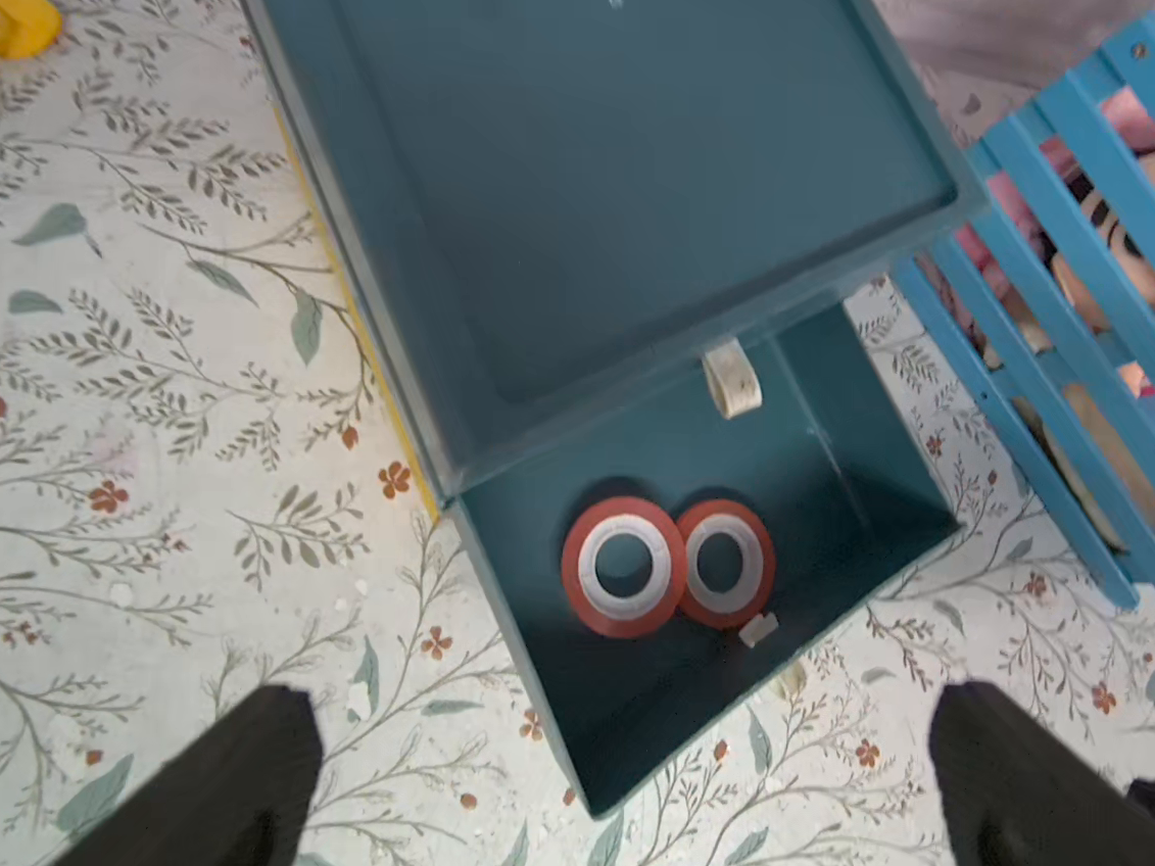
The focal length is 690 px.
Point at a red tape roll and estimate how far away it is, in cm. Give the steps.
Pixel: (618, 518)
Opposite edges: (563, 578), (684, 557)
Size in the image = sqrt((684 - 563)^2 + (578 - 557)^2) = 123 px
Physical size: about 5.9 cm
Distance = focal length * physical size / size in the image = 690 * 5.9 / 123 = 33.1 cm
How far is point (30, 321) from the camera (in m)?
0.33
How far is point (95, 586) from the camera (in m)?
0.31
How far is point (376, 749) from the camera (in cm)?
32.0
